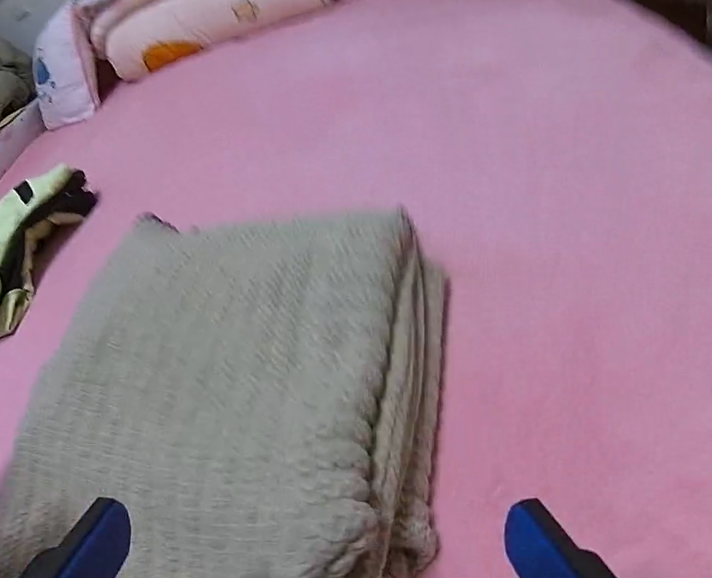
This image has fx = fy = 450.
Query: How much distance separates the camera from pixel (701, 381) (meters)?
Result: 0.187m.
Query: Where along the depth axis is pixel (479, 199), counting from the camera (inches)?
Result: 13.2in.
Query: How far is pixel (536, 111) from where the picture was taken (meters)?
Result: 0.412m.
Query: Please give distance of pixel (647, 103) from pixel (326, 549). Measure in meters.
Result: 0.519m.
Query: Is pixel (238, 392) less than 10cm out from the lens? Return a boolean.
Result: False
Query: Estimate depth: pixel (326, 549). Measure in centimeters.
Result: 14.2cm.
